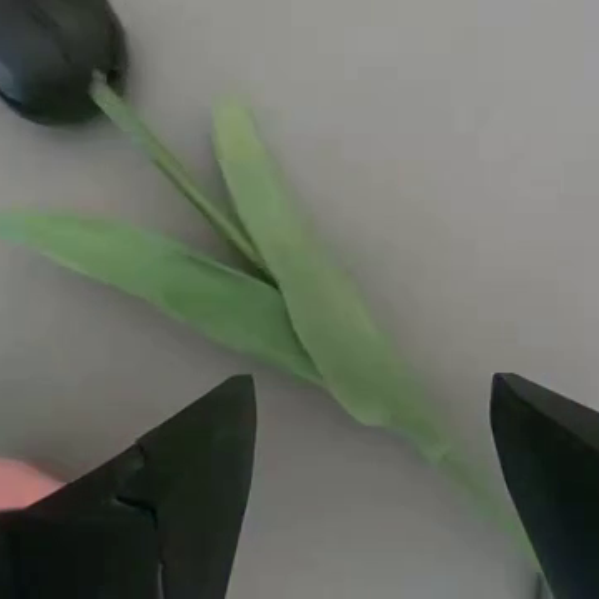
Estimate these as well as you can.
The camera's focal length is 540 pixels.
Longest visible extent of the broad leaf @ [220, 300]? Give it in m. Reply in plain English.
In real life, the broad leaf @ [220, 300] is about 0.071 m long.
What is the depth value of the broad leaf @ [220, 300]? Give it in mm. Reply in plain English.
The range from the camera to the broad leaf @ [220, 300] is 121 mm.
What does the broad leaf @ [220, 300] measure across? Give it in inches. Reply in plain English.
Edge to edge, the broad leaf @ [220, 300] spans 0.6 in.
